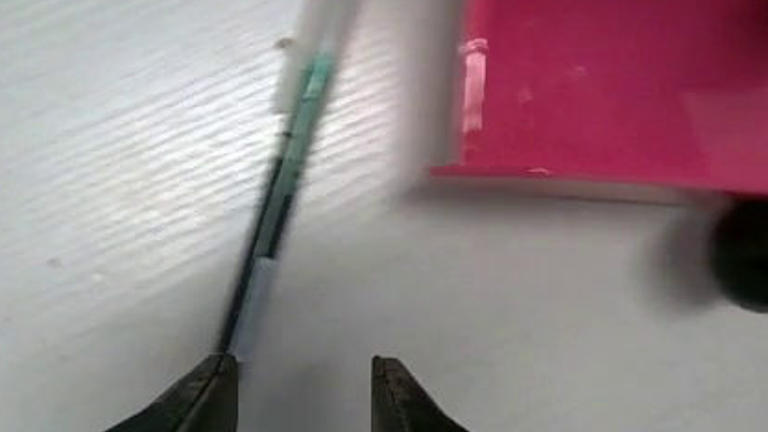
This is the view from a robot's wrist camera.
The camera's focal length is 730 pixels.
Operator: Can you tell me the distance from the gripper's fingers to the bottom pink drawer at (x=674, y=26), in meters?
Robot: I'd put it at 0.142 m.
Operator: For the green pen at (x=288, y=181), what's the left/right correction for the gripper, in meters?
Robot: 0.006 m left to line up with the green pen at (x=288, y=181).
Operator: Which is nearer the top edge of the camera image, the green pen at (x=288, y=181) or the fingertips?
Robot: The green pen at (x=288, y=181) is closer to the top edge than the fingertips.
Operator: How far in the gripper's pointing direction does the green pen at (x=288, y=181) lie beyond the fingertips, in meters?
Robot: 0.071 m along the approach axis.
